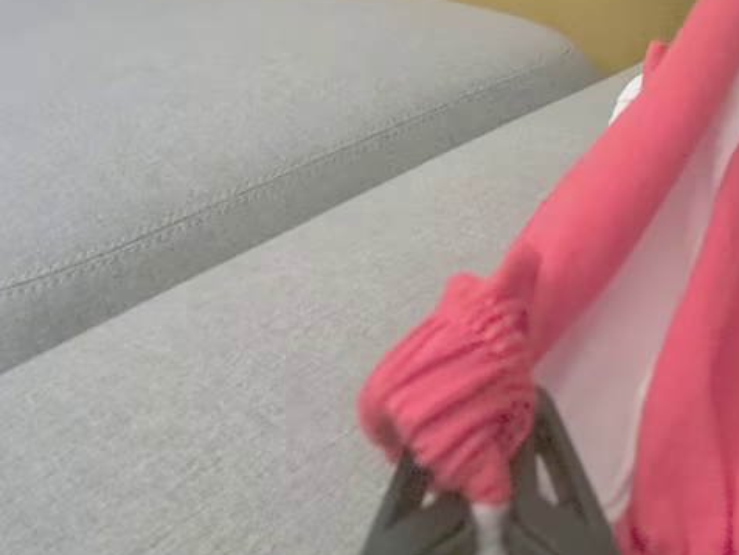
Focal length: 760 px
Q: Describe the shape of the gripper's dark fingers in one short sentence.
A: They are tapered, with open gaps in them.
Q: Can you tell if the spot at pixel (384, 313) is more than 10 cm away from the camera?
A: Yep
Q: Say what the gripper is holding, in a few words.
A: bunched pink fabric
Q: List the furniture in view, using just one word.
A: Sofa
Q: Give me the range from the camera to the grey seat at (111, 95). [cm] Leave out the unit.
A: 57.6
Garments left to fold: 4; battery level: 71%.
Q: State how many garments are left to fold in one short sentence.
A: There are 4 garments left to fold.
